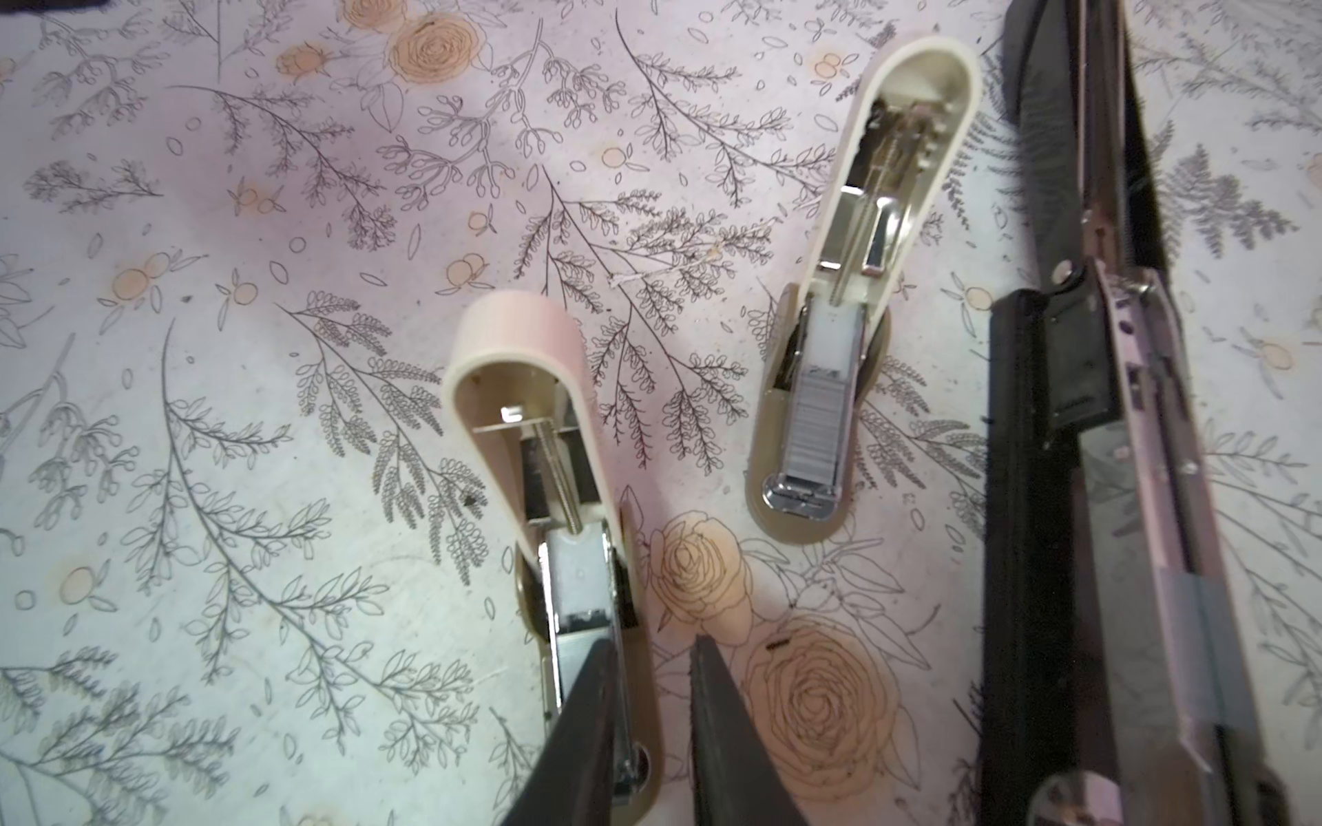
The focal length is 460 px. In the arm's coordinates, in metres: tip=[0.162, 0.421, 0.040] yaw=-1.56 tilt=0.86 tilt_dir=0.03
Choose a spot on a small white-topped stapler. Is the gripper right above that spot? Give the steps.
Small white-topped stapler: pixel (532, 400)
Where the gripper would land: (650, 656)
Error right in the picture ≈ -0.018 m
Error up in the picture ≈ 0.041 m
Picture right, in the arm's axes = (cos(yaw), sin(yaw)) = (cos(-1.56), sin(-1.56)) = (0.011, -1.000)
Picture up, in the arm's axes = (-sin(yaw), cos(yaw)) = (1.000, 0.011)
Move = error right · picture right + error up · picture up = -0.018 · (0.011, -1.000) + 0.041 · (1.000, 0.011) = (0.041, 0.018) m
Goal = tip + move = (0.162, 0.421) + (0.041, 0.018) = (0.203, 0.439) m
Length of the move = √(0.041² + 0.018²) = 0.045 m
Lined up (within 0.02 m)? 0.045 ≥ 0.02, so no
